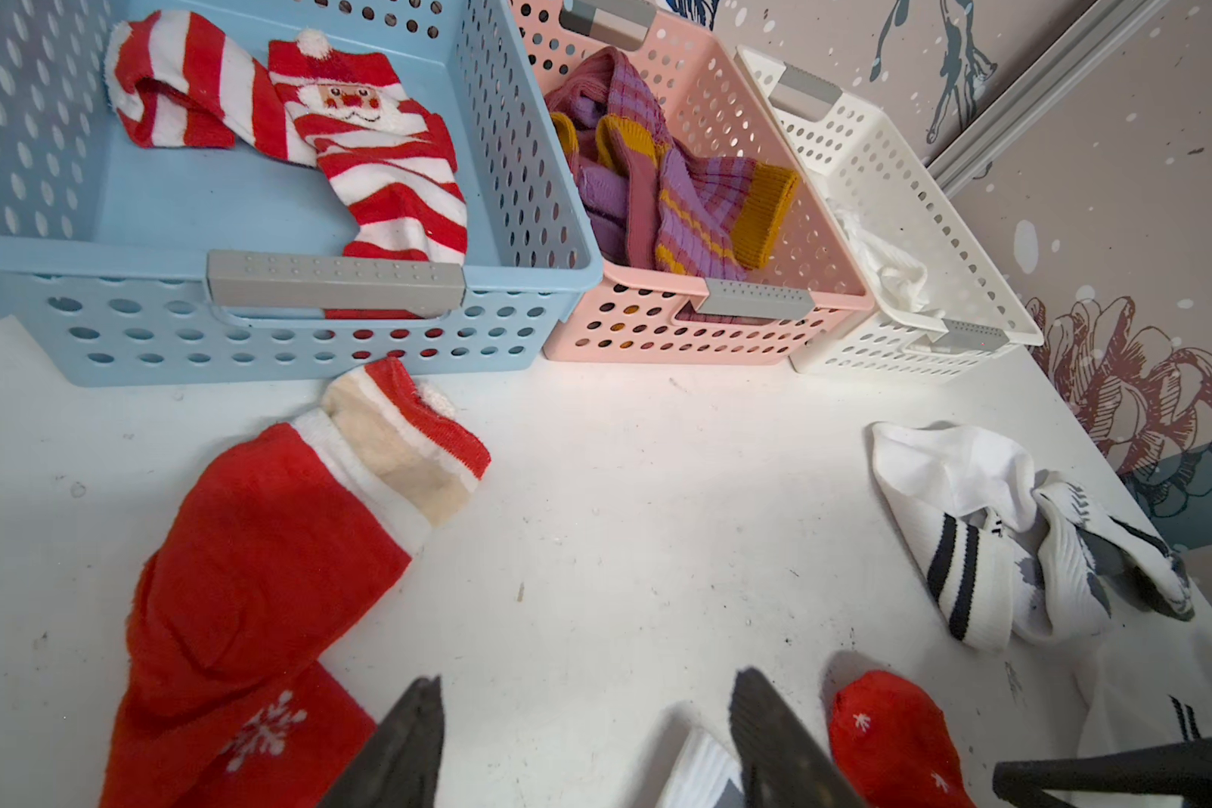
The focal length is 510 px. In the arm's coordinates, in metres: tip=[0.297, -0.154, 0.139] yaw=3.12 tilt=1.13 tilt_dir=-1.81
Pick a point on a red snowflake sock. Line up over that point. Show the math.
Red snowflake sock: pixel (253, 589)
Going straight down, the gripper lands at: (443, 740)
Gap right in the image ≈ -0.075 m
Gap up in the image ≈ 0.039 m
Image right, in the arm's axes = (cos(yaw), sin(yaw)) = (cos(3.12), sin(3.12)) = (-1.000, 0.022)
Image up, in the arm's axes = (-sin(yaw), cos(yaw)) = (-0.022, -1.000)
Move = gap right × image right + gap up × image up = -0.075 × (-1.000, 0.022) + 0.039 × (-0.022, -1.000) = (0.074, -0.041) m
Target = tip + move = (0.297, -0.154) + (0.074, -0.041) = (0.371, -0.195) m
Length of the move = √(0.074² + (-0.041)²) = 0.085 m
Lined up already (within 0.02 m)? 0.085 ≥ 0.02, so no
